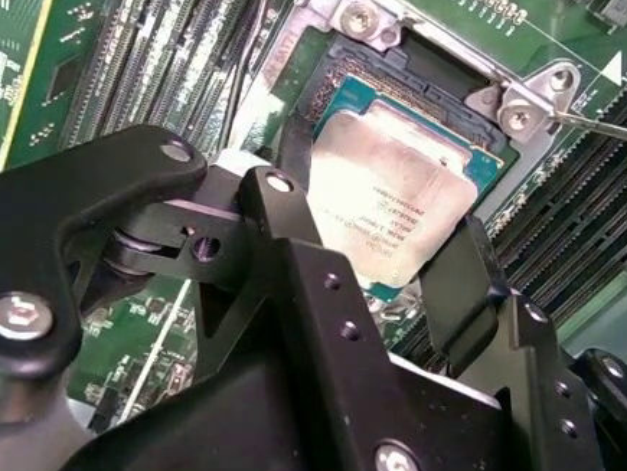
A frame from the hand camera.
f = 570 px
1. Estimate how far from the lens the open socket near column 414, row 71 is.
142 mm
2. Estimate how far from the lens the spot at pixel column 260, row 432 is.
68 mm
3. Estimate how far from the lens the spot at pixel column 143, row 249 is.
105 mm
